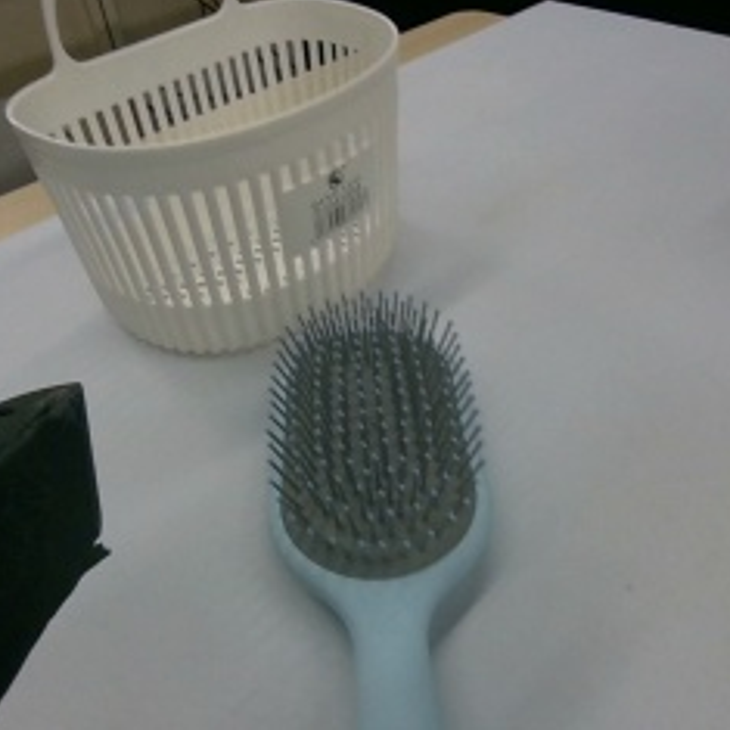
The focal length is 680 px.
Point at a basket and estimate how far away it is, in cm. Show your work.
Location: (271, 219)
Opposite edges: (35, 169), (396, 169)
Apparent span = 396 − 35 = 361 px
Actual span ≈ 13.9 cm
Depth = focal length × actual span ÷ apparent span = 680 × 13.9 ÷ 361 = 26.2 cm
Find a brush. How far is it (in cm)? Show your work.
Location: (380, 526)
Opposite edges: (271, 512), (489, 512)
Apparent span = 489 − 271 = 218 px
Actual span ≈ 7.0 cm
Depth = focal length × actual span ÷ apparent span = 680 × 7.0 ÷ 218 = 21.8 cm
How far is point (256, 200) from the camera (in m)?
0.238
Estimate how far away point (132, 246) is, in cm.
24.8
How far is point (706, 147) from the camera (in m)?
0.405
